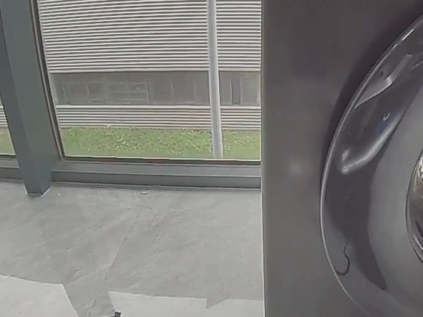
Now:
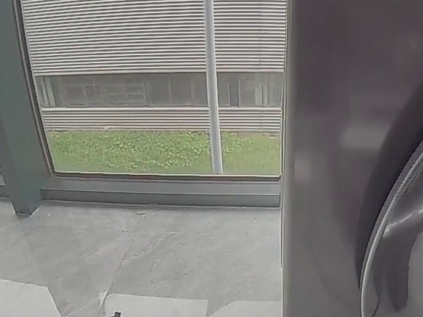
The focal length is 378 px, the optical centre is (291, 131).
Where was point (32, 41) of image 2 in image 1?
[45, 36]
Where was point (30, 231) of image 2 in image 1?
[41, 209]
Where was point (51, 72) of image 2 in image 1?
[58, 69]
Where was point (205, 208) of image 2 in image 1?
[205, 189]
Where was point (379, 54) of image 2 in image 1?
[330, 29]
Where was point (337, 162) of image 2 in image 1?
[302, 112]
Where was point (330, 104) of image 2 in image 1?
[295, 67]
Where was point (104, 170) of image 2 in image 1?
[111, 154]
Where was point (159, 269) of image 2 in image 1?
[161, 241]
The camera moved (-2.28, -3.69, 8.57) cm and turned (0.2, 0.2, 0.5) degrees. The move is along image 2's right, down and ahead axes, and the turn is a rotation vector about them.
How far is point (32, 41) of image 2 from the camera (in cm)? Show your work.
In image 1: (45, 36)
Lens distortion: too large to triangulate
Depth by eye ≈ 94.7 cm
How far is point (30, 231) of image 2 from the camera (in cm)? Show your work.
In image 1: (41, 209)
Lens distortion: too large to triangulate
Depth by eye ≈ 93.6 cm
